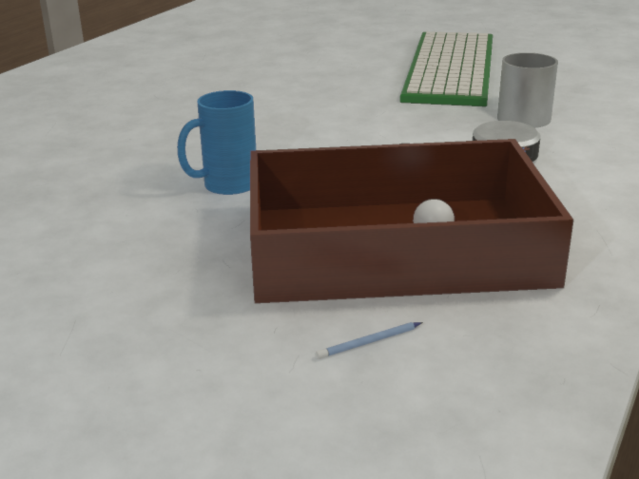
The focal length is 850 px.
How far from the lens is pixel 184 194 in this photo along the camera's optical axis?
103.1cm

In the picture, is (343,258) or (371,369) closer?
(371,369)

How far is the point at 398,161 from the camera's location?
37.96 inches

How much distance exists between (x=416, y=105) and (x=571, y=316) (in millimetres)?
574

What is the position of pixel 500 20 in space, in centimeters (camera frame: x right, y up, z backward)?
(36.2, 43.8, -171.2)

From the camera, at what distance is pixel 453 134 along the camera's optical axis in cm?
118.4

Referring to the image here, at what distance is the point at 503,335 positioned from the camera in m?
0.76

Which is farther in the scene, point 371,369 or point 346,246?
point 346,246

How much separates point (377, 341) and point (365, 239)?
97mm

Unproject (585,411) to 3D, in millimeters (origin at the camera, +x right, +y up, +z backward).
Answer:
(208, -135, -672)

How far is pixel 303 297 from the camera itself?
0.81m

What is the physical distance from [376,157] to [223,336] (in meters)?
0.30

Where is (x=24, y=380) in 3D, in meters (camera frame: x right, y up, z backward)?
(-0.250, -0.120, -0.715)

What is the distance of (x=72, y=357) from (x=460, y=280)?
0.37 metres

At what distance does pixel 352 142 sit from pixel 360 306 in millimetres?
410

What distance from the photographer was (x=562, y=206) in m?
0.82

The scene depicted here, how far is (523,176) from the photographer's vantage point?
0.92 m

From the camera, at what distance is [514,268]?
0.82 metres

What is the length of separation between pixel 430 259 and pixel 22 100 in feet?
2.72

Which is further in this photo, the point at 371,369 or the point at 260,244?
the point at 260,244

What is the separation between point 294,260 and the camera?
0.80 metres
